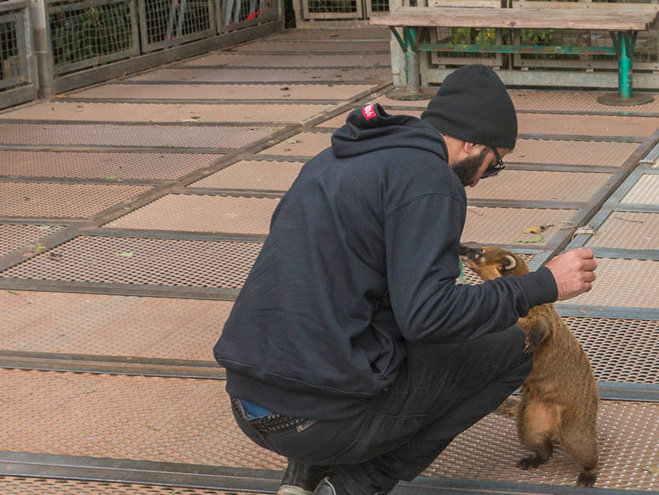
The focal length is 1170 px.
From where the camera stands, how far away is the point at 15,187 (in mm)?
7800

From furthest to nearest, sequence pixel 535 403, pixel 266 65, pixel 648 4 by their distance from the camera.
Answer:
1. pixel 266 65
2. pixel 648 4
3. pixel 535 403

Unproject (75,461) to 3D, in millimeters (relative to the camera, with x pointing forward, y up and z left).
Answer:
(3975, -724, 859)

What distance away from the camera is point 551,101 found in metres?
10.0

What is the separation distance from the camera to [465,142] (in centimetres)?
323

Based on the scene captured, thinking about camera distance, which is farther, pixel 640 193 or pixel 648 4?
pixel 648 4

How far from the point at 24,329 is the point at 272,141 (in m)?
3.93

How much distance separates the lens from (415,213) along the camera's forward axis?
115 inches

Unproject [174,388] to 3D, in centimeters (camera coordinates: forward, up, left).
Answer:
(459, -55, 61)

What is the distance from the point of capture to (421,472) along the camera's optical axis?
3.67m

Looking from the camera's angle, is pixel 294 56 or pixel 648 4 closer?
pixel 648 4

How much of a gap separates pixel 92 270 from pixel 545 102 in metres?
5.18

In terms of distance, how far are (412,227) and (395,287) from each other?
0.51ft

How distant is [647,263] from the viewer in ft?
19.0

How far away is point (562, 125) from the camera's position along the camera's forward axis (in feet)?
29.7

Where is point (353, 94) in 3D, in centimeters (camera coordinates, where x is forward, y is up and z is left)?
(1075, 140, -22)

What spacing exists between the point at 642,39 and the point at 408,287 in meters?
8.31

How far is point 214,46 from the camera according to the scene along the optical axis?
13.6m

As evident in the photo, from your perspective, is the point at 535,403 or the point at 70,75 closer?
the point at 535,403

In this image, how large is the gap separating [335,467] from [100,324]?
2.23 meters

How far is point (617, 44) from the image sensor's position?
976cm

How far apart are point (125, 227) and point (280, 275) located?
3.86 metres

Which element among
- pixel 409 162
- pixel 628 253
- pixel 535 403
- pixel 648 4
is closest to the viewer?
pixel 409 162
